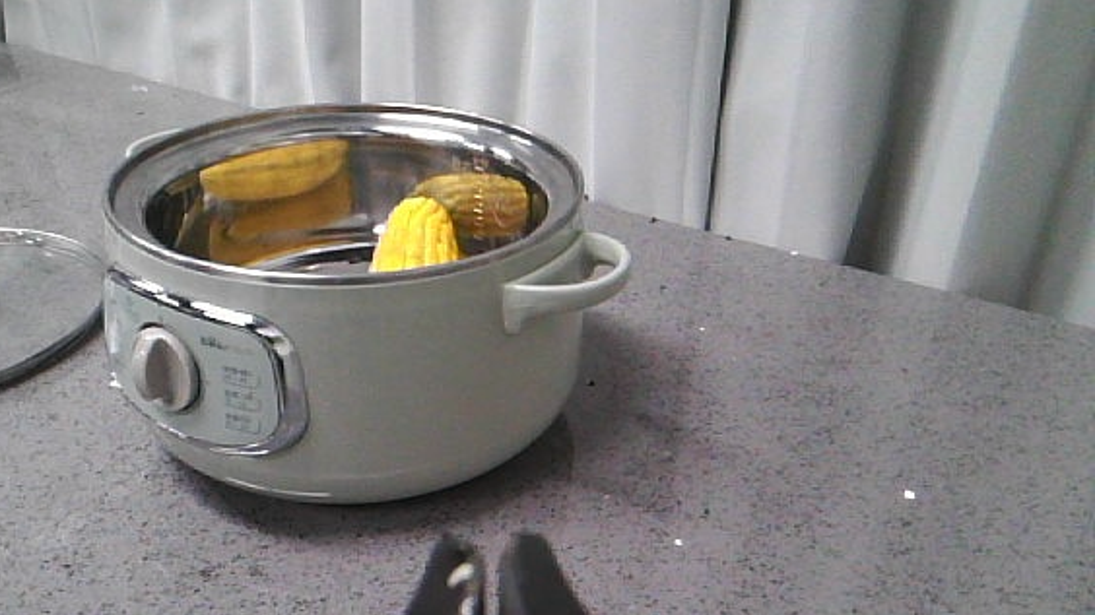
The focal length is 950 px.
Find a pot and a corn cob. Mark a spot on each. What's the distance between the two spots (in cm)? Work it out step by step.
Pot: pixel (299, 373), depth ≈ 40.1 cm
Corn cob: pixel (488, 204), depth ≈ 54.6 cm
Offset in the image plane ≈ 12.3 cm
Depth offset = 54.6 - 40.1 = 14.5 cm
Total distance = √(offset in the image plane² + depth offset²) = √(12.3² + 14.5²) = 19.0 cm
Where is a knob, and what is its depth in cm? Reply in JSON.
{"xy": [165, 379], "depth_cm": 42.3}
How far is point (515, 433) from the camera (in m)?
0.46
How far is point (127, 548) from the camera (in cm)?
43.8
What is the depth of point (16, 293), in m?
0.65
